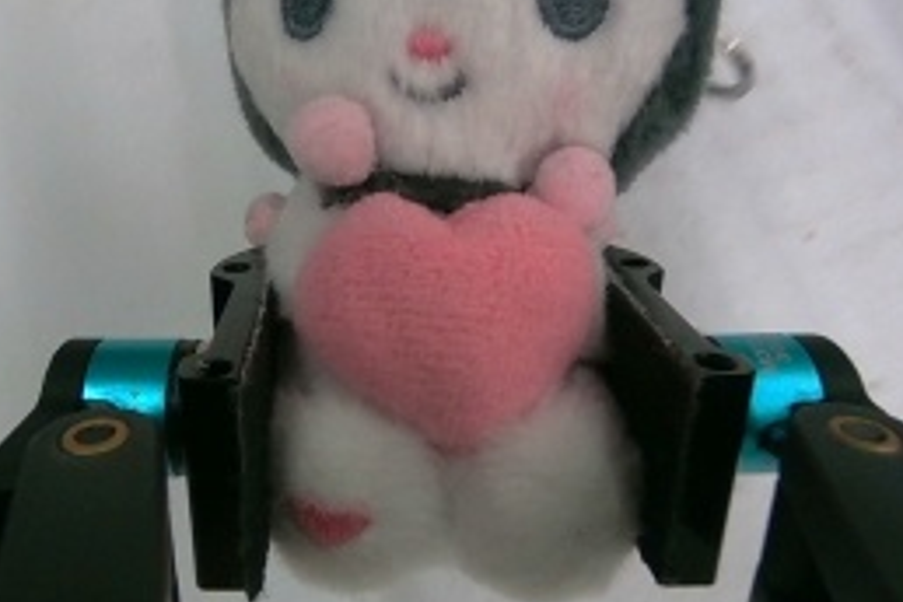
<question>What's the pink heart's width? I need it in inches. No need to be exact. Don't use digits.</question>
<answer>one inch</answer>
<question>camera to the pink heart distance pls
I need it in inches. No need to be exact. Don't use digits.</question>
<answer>three inches</answer>
